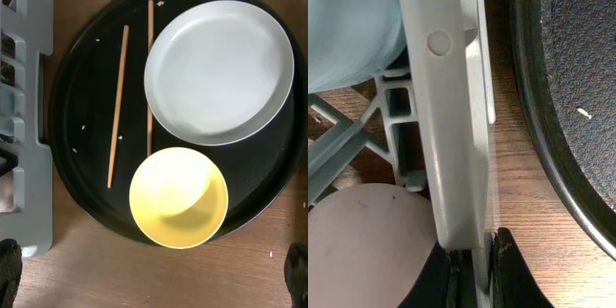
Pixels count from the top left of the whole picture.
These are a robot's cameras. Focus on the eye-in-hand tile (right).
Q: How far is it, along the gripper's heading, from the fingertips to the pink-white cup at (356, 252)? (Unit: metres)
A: 0.019 m
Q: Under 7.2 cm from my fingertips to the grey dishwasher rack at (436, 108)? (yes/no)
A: yes
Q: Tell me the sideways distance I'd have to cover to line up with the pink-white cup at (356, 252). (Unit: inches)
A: 1.9 in to the left
